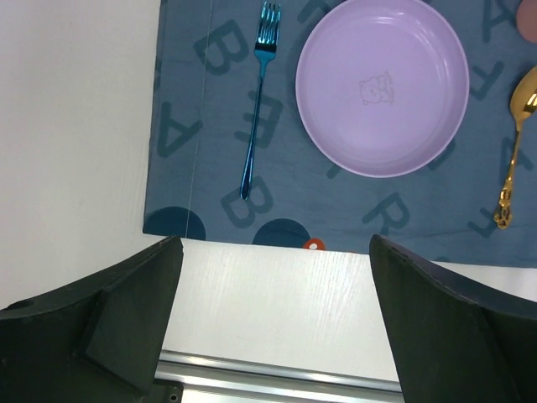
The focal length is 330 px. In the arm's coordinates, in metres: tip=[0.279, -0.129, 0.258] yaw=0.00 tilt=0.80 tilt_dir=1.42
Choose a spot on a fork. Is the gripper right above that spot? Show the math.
Fork: at (267, 37)
Spot straight below the gripper: (245, 202)
Error right in the picture ≈ 0.024 m
Error up in the picture ≈ 0.185 m
Picture right, in the arm's axes = (cos(yaw), sin(yaw)) = (cos(0.00), sin(0.00)) = (1.000, 0.000)
Picture up, in the arm's axes = (-sin(yaw), cos(yaw)) = (0.000, 1.000)
Move = error right · picture right + error up · picture up = 0.024 · (1.000, 0.000) + 0.185 · (0.000, 1.000) = (0.024, 0.185) m
New position = tip + move = (0.279, -0.129) + (0.024, 0.185) = (0.303, 0.056) m
Distance to move = √(0.024² + 0.185²) = 0.187 m
Lined up (within 0.02 m)? 0.187 ≥ 0.02, so no
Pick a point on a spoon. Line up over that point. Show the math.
Spoon: at (523, 107)
Spot straight below the gripper: (245, 202)
Error right in the picture ≈ 0.337 m
Error up in the picture ≈ 0.114 m
Picture right, in the arm's axes = (cos(yaw), sin(yaw)) = (cos(0.00), sin(0.00)) = (1.000, 0.000)
Picture up, in the arm's axes = (-sin(yaw), cos(yaw)) = (0.000, 1.000)
Move = error right · picture right + error up · picture up = 0.337 · (1.000, 0.000) + 0.114 · (0.000, 1.000) = (0.337, 0.114) m
New position = tip + move = (0.279, -0.129) + (0.337, 0.114) = (0.616, -0.015) m
Distance to move = √(0.337² + 0.114²) = 0.356 m
Lined up to begin with (within 0.02 m)? 0.356 ≥ 0.02, so no
